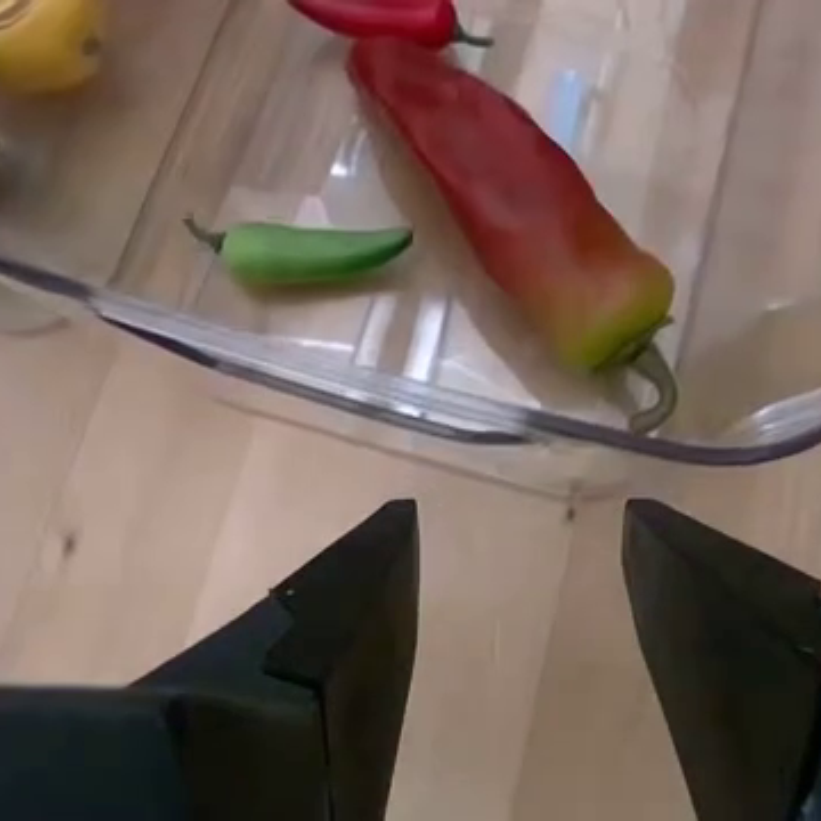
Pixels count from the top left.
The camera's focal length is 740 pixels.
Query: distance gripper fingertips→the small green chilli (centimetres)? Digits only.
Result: 13.4
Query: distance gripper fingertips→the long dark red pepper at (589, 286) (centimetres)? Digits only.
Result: 9.3
